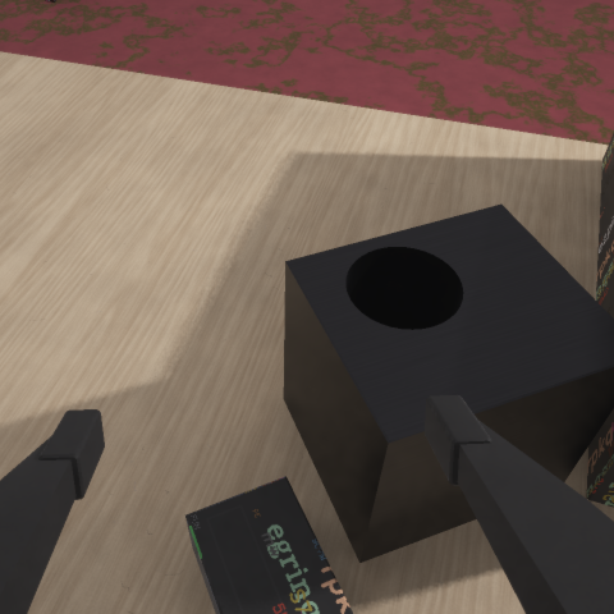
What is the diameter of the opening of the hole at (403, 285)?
0.036 m
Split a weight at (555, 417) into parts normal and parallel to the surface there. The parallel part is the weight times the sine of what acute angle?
90 degrees
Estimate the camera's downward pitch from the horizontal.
47 degrees
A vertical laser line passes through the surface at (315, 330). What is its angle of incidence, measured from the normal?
90 degrees
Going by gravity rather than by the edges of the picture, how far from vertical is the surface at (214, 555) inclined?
90 degrees
